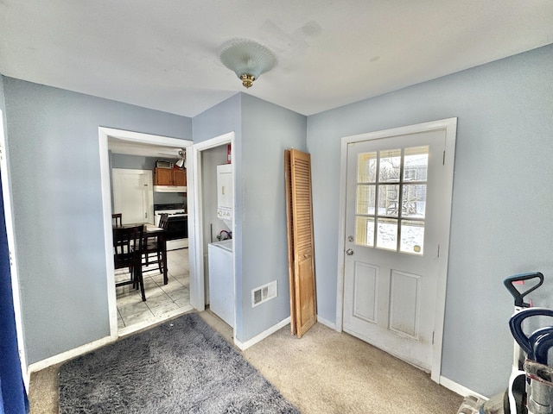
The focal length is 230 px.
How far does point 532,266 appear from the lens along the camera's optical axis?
1.38 meters

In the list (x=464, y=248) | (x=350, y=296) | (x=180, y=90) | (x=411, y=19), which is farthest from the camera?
(x=350, y=296)

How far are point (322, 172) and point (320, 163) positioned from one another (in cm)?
10

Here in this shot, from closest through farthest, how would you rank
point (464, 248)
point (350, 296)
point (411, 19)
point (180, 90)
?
point (411, 19)
point (464, 248)
point (180, 90)
point (350, 296)

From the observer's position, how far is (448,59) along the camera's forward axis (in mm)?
1459

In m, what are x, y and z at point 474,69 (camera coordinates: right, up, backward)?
(1.35, 0.94, -1.54)

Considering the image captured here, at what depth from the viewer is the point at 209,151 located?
2.93 metres

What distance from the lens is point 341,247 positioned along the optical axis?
2354mm

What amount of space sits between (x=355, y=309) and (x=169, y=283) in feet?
9.27

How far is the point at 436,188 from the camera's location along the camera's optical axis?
175 cm

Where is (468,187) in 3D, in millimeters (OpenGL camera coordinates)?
(1357, 137, -1603)

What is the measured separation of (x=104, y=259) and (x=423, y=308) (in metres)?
2.89

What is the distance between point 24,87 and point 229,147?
65.0 inches

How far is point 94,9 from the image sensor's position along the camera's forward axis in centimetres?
104

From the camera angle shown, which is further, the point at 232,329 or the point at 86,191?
the point at 232,329

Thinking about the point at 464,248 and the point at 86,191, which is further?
the point at 86,191

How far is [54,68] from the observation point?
5.15 feet

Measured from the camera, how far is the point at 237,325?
7.20ft

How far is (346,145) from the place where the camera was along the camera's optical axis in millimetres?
2262

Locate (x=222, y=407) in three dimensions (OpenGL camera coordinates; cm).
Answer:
(-37, -137, -155)

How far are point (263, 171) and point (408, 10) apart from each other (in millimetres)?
1486

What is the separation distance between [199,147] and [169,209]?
3780 mm
